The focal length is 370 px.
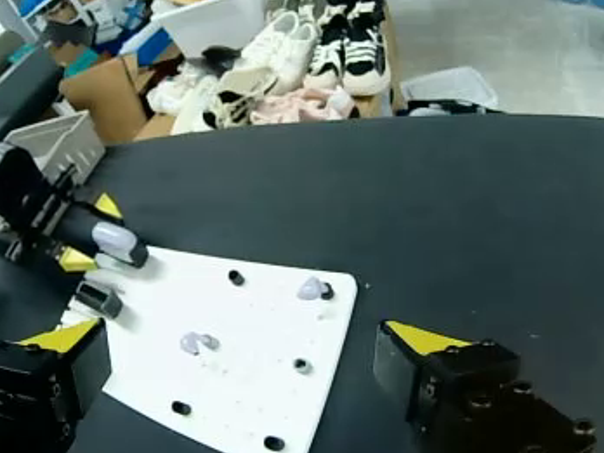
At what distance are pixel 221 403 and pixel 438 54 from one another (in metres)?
1.934

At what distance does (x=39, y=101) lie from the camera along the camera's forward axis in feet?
3.736

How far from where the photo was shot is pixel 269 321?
281 millimetres

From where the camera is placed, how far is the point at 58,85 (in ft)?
4.013

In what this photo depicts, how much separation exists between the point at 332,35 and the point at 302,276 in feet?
2.558

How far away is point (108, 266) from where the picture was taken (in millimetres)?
368

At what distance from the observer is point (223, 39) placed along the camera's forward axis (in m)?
1.145

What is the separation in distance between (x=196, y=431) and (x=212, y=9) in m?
1.190

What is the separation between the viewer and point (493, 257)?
0.264 meters

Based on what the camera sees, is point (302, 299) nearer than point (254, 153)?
Yes

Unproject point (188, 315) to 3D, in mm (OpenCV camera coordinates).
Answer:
(-97, 79, 304)

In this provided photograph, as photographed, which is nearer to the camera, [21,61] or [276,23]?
[276,23]

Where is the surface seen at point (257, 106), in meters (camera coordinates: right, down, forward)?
(-0.100, -0.282, 0.825)

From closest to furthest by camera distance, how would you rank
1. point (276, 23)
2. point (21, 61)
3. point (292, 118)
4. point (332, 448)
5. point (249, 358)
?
1. point (332, 448)
2. point (249, 358)
3. point (292, 118)
4. point (276, 23)
5. point (21, 61)

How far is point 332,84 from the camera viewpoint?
0.826m

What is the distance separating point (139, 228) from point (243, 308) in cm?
19.1

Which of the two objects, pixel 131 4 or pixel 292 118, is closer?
pixel 292 118

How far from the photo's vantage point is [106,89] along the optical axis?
4.656 ft

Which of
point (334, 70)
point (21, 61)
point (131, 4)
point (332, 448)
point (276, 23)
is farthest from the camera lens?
point (131, 4)

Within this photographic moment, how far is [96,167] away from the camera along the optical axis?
0.526 meters

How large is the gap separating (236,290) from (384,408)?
15.6 centimetres

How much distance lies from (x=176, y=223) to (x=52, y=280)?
19.7cm

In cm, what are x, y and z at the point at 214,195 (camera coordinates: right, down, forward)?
(-9.7, -3.4, 39.8)
